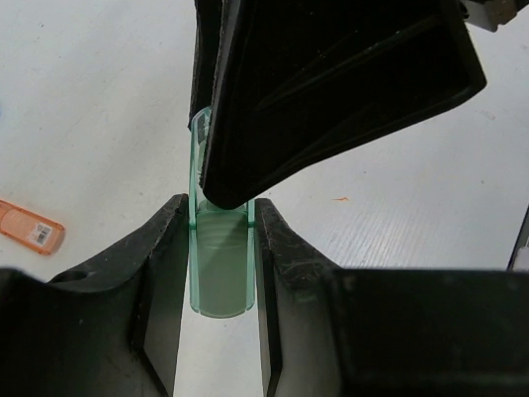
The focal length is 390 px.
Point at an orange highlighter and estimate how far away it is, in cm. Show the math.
Pixel: (41, 234)
Opposite edges: (9, 237), (21, 208)
Span in the image = sqrt((21 - 9)**2 + (237 - 208)**2) = 31 px
Physical span ~ 2.5 cm
Distance = focal length * physical span / span in the image = 390 * 2.5 / 31 = 31.5 cm
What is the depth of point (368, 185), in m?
0.337
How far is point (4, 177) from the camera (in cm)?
33.9
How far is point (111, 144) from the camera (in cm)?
35.0
